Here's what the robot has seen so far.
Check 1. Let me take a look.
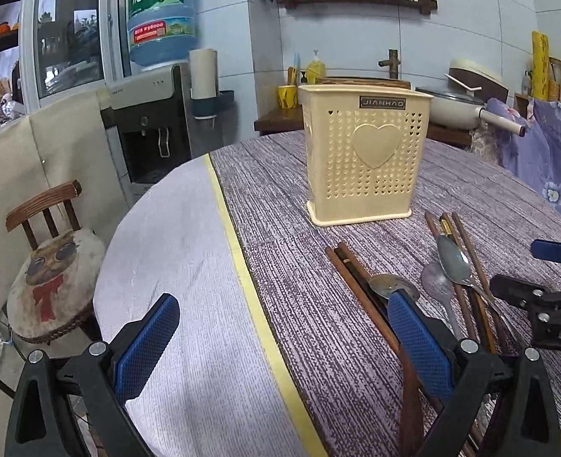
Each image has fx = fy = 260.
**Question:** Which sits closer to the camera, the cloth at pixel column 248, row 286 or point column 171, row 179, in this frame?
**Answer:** the cloth at pixel column 248, row 286

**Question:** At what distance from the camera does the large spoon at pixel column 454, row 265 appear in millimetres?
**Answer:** about 201mm

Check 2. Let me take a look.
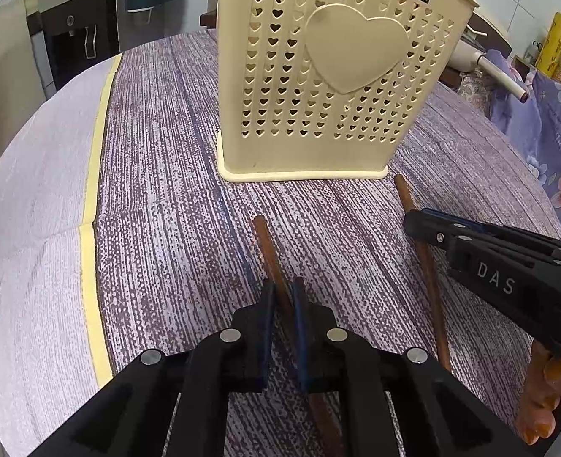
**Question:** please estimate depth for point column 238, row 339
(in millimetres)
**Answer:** about 78mm

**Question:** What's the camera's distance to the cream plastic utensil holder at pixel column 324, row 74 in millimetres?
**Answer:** about 112mm

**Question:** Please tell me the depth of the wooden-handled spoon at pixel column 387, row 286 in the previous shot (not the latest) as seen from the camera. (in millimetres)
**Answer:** about 203mm

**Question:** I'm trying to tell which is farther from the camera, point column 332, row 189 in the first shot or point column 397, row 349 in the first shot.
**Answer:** point column 332, row 189 in the first shot

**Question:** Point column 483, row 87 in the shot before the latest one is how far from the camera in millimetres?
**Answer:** about 693mm

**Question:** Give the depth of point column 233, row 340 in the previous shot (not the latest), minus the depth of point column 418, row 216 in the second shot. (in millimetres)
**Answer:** 33mm

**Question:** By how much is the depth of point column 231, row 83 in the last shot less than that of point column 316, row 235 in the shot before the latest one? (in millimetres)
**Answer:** 173mm

